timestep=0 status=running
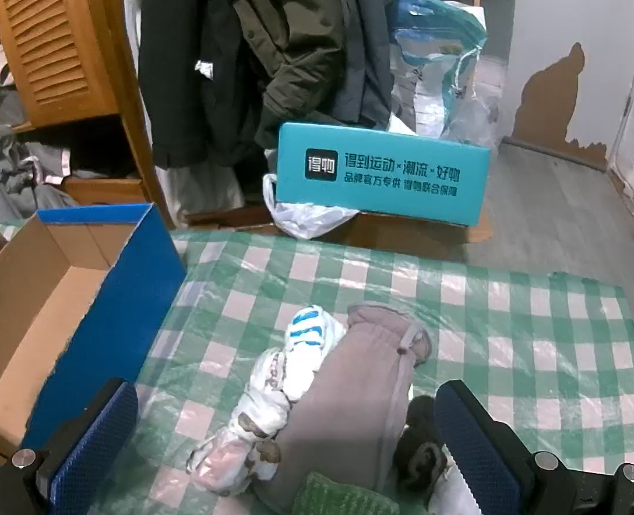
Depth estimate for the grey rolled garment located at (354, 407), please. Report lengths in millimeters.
Around 283 millimetres.
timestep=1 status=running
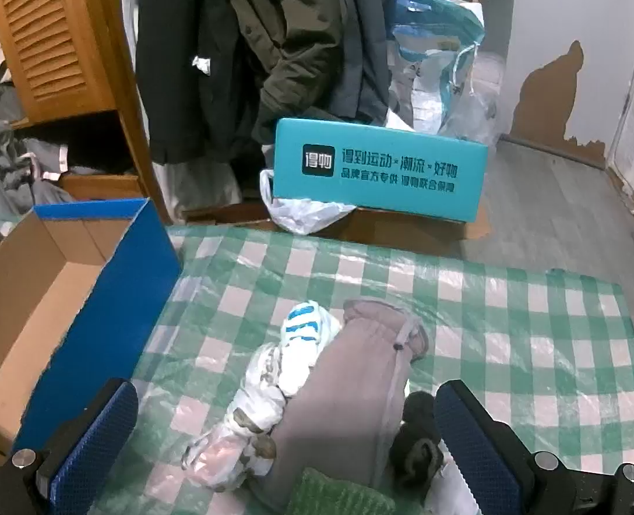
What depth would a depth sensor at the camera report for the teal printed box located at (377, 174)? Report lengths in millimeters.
Around 560 millimetres.
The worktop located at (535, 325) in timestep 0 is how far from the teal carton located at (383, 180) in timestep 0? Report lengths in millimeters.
~319 millimetres
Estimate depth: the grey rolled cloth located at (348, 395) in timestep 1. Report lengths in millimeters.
That's 285 millimetres.
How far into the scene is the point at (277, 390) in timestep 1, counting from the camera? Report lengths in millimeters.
302 millimetres.
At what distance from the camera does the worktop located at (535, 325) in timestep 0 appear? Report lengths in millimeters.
Maybe 367 millimetres.
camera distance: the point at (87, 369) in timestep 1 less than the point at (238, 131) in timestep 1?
yes
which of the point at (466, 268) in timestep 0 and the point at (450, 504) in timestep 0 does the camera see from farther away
The point at (466, 268) in timestep 0.
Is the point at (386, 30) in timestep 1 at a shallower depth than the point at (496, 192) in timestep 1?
yes
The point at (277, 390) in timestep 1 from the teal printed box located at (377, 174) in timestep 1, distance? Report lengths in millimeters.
Looks like 383 millimetres.
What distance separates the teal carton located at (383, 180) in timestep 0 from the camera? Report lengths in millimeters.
Around 562 millimetres.
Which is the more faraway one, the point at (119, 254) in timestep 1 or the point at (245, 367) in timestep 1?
It's the point at (245, 367) in timestep 1.
